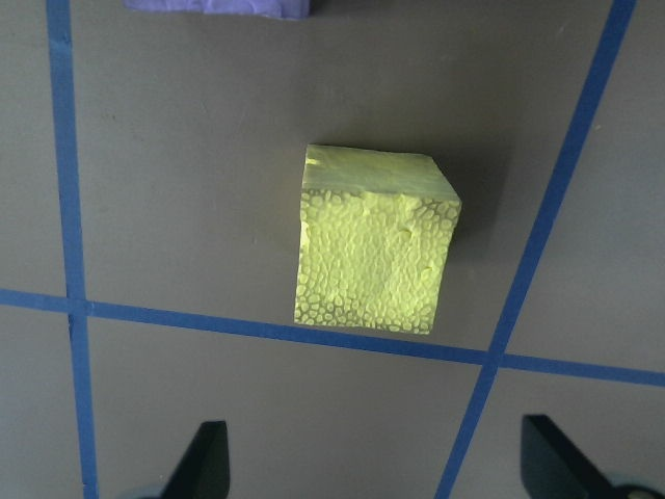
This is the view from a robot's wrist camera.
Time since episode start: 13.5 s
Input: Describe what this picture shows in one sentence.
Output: A yellow block with a bumpy textured face sits on a grey surface marked with blue lines, with part of a purple object at the top edge and dark gripper fingers at the bottom.
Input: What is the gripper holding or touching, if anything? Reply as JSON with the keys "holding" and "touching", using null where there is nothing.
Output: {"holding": null, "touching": null}
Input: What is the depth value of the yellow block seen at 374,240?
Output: From the viewpoint of this photo, the yellow block seen at 374,240 is 181 millimeters away.
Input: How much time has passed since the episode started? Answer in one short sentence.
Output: 13.5 s have passed since the episode started.
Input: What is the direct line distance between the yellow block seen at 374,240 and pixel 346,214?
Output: The yellow block seen at 374,240 and pixel 346,214 sit about 15 millimeters from each other.
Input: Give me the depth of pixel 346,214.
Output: Pixel 346,214 has a depth from the camera of 177 millimeters.
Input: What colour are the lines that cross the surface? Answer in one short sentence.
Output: The lines are blue.
